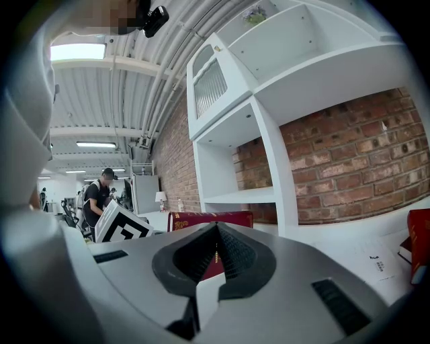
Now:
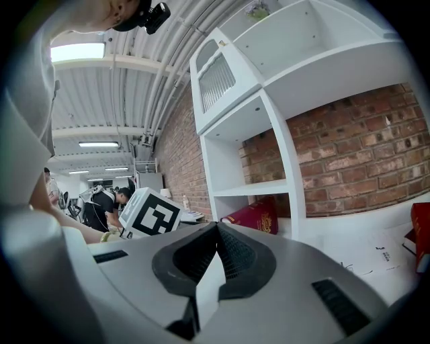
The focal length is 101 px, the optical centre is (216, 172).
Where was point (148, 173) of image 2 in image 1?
[144, 176]
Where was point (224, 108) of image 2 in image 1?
[215, 115]
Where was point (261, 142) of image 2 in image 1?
[254, 147]
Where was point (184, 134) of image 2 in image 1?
[181, 137]
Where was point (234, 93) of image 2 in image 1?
[226, 99]
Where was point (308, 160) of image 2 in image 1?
[302, 166]
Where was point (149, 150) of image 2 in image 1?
[146, 152]
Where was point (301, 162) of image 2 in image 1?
[294, 169]
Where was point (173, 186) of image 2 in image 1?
[168, 189]
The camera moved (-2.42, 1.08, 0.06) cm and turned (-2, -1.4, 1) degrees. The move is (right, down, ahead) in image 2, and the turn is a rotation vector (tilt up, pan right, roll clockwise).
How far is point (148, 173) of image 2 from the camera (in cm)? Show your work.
In image 1: (144, 176)
Lens distortion: too large to triangulate
Estimated depth ≈ 198.1 cm
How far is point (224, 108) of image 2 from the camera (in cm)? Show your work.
In image 1: (215, 115)
Lens distortion: too large to triangulate
Estimated depth ≈ 28.4 cm
